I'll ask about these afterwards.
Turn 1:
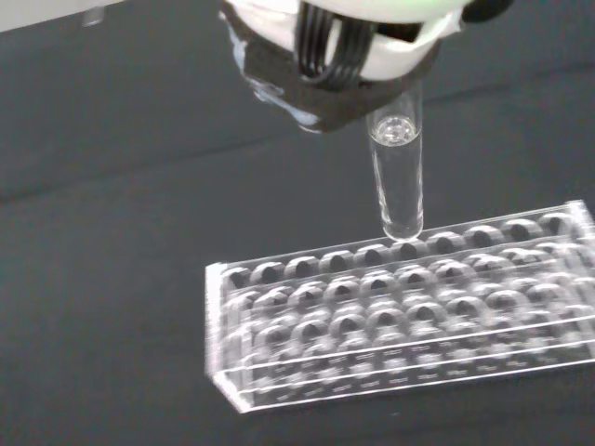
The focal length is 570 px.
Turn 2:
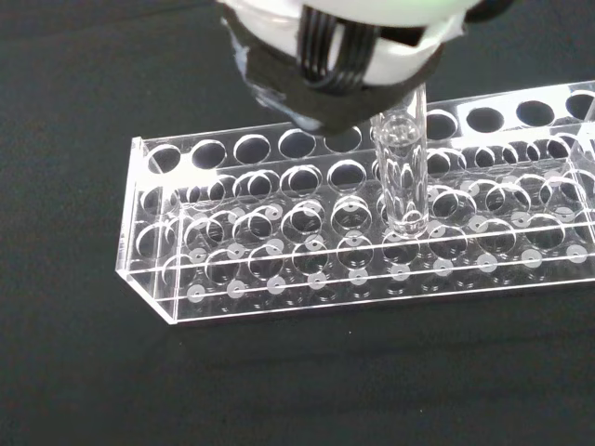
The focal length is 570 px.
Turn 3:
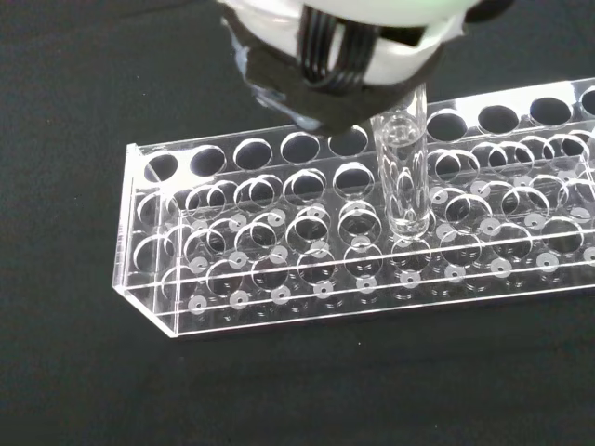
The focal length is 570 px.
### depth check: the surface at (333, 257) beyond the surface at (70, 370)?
no

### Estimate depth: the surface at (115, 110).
I'd estimate 40.3 centimetres.

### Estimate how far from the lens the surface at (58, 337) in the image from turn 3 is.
Roughly 32.7 centimetres from the viewpoint.

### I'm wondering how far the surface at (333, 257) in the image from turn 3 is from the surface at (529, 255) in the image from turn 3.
Roughly 10.8 centimetres in a straight line.

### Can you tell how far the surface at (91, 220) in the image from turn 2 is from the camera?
About 37.3 centimetres.

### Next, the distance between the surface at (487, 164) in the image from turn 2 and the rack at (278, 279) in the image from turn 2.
They're about 13.7 centimetres apart.

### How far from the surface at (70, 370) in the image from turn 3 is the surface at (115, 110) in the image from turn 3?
Approximately 18.3 centimetres.

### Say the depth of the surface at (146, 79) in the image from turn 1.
65.8 centimetres from the camera.

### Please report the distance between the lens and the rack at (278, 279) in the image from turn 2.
Around 32.0 centimetres.

